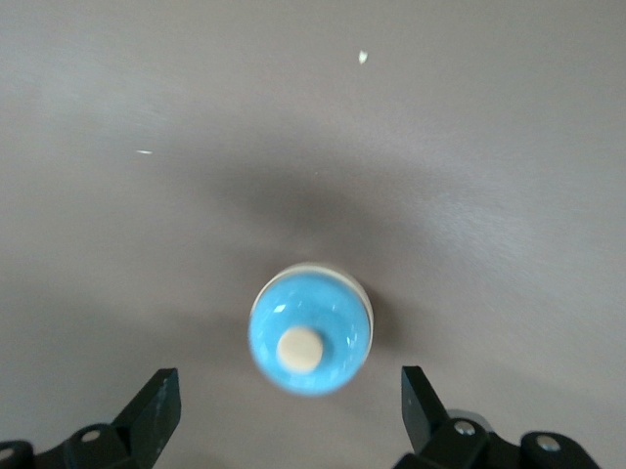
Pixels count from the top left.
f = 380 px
Tell me the width of the light-blue bell in the real world. I need it in cm. Just the number. 5.9
Along the viewing direction, how far away is the light-blue bell? I need it in cm. Just the number. 16.8
